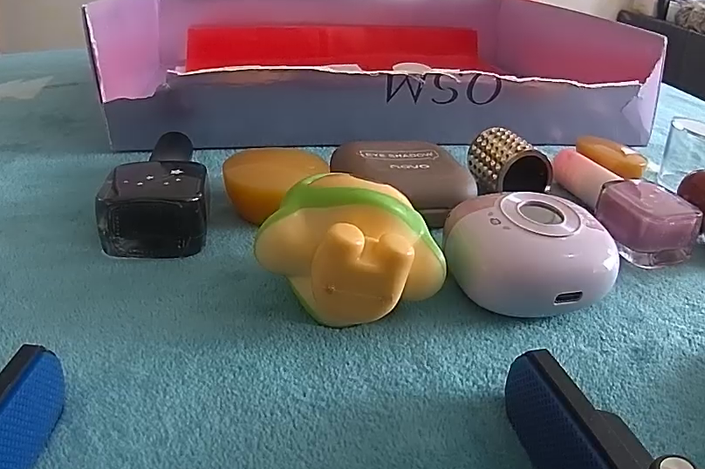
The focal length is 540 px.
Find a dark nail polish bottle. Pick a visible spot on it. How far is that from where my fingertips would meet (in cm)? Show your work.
Where the fingertips would meet: at (280, 340), depth ≈ 13.1 cm
Dark nail polish bottle: at (153, 207), depth ≈ 15.9 cm
Ahead = object depth - fingertip depth = 15.9 - 13.1 = 2.8 cm
Right of the fingertips ≈ -3.8 cm
Down from the fingertips ≈ -3.2 cm
Total distance = √(ahead² + right² + down²) = √(2.8² + (-3.8)² + (-3.2)²) = 5.7 cm
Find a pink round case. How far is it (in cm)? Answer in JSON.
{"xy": [526, 254], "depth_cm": 12.7}
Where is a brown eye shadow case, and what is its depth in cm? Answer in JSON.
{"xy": [424, 173], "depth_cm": 18.1}
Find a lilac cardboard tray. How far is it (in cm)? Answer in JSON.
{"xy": [341, 101], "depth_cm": 23.3}
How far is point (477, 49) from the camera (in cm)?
45.2
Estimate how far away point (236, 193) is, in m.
0.178
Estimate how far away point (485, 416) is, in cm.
10.4
